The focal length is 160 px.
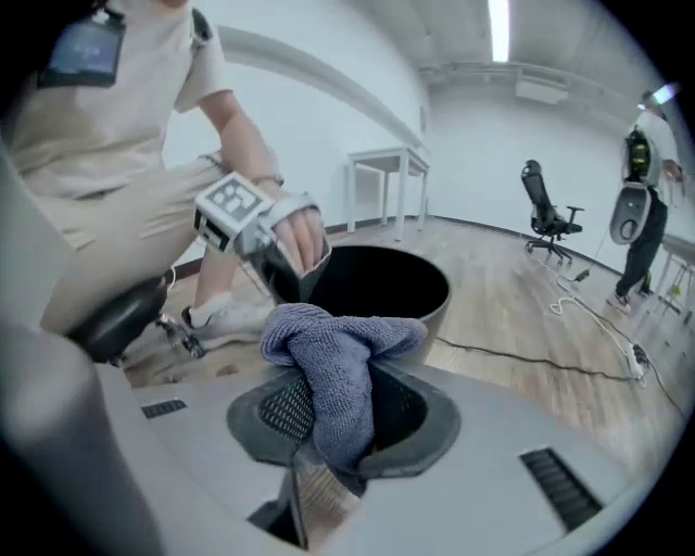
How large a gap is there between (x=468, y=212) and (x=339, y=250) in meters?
3.848

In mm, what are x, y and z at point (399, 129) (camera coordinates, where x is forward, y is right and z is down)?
(1966, 831, -2256)

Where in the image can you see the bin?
(413, 286)

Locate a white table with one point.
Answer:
(400, 193)

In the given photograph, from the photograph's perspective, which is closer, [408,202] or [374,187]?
[374,187]

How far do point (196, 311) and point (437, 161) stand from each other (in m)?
4.266

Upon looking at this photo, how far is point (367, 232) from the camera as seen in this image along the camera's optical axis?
169.4 cm

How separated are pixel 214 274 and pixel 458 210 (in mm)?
4014

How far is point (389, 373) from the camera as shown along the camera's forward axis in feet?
0.249

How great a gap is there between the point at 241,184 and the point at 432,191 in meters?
3.995

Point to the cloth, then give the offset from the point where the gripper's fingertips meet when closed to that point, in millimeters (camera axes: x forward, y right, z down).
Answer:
(337, 357), offset (-28, 3, -11)

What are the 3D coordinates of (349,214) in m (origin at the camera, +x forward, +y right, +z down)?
(1.718, 0.042, -0.667)

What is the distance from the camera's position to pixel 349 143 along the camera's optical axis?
143.9 cm

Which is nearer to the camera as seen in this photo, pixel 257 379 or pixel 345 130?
pixel 257 379

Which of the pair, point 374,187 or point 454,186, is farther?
point 454,186

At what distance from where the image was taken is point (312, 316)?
9.0cm

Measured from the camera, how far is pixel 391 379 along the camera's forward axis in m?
0.073

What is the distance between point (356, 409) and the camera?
7.6cm

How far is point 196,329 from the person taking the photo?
1.042ft

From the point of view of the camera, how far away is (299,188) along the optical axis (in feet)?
4.099
